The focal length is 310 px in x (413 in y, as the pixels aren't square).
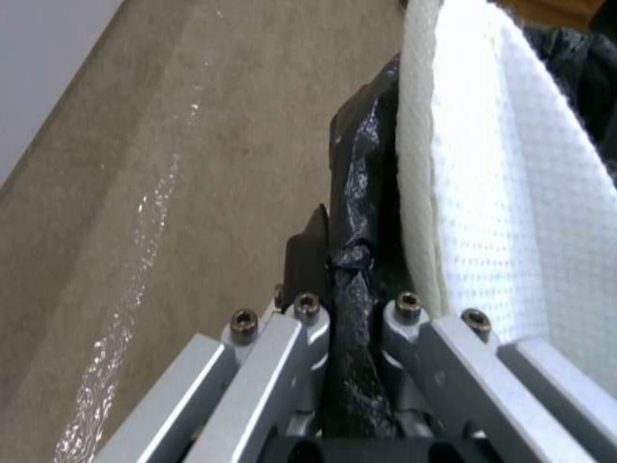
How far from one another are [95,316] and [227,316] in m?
0.20

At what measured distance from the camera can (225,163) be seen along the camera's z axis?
642mm

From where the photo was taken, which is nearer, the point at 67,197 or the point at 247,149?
the point at 67,197

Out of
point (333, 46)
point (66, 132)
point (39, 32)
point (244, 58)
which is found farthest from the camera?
point (333, 46)

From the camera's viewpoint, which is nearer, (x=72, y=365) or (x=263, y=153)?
(x=72, y=365)

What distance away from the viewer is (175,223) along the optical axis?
0.57m

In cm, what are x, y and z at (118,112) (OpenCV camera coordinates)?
(-38.6, -18.1, 63.7)

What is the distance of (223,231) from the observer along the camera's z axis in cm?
58.2

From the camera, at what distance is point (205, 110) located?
0.69 meters

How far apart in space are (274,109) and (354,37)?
0.35m

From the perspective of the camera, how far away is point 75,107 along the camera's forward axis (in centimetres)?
61.8

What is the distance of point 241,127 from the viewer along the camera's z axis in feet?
2.27

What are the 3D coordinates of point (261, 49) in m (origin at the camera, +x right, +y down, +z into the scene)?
(-0.119, -0.351, 0.811)

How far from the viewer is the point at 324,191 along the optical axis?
26.66 inches

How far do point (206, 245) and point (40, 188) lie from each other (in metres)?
0.29

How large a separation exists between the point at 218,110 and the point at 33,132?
0.33m

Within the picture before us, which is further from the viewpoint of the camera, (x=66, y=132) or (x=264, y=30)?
(x=264, y=30)

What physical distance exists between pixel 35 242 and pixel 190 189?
24.7 cm

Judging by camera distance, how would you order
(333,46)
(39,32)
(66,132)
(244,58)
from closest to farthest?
(39,32) → (66,132) → (244,58) → (333,46)

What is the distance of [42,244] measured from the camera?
50.1 centimetres

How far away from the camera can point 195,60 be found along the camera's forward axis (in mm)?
741

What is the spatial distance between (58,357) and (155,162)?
0.29 metres

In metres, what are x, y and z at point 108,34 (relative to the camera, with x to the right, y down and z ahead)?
(-0.455, -0.335, 0.711)
